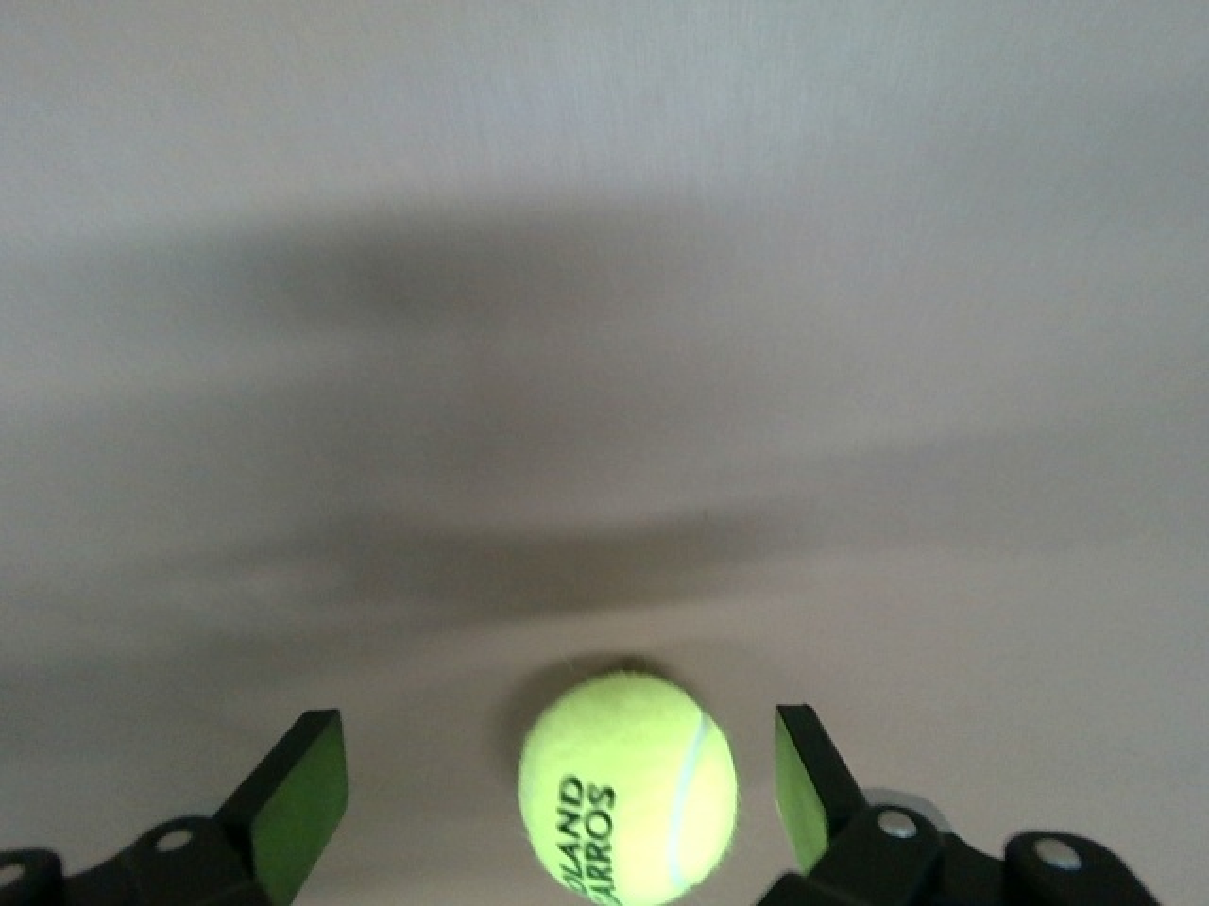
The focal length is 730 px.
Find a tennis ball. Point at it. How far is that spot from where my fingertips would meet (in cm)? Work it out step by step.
Where the fingertips would meet: at (560, 721), depth ≈ 16.4 cm
Tennis ball: at (628, 791), depth ≈ 20.5 cm
Ahead = object depth − fingertip depth = 20.5 − 16.4 = 4.1 cm
Right of the fingertips ≈ 1.6 cm
Down from the fingertips ≈ 3.5 cm
Distance = √(ahead² + right² + down²) = √(4.1² + 1.6² + 3.5²) = 5.6 cm
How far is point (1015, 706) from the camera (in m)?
0.264
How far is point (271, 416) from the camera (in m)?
0.216
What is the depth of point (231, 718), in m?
0.256
